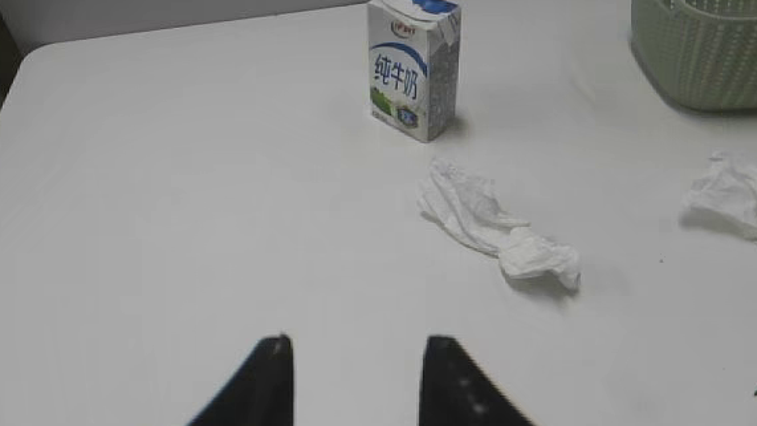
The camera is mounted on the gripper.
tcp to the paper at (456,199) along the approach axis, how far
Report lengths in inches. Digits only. 14.2
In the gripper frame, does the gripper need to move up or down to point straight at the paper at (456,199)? down
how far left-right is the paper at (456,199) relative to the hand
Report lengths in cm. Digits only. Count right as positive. 8.0
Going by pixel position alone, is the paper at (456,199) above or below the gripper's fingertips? above
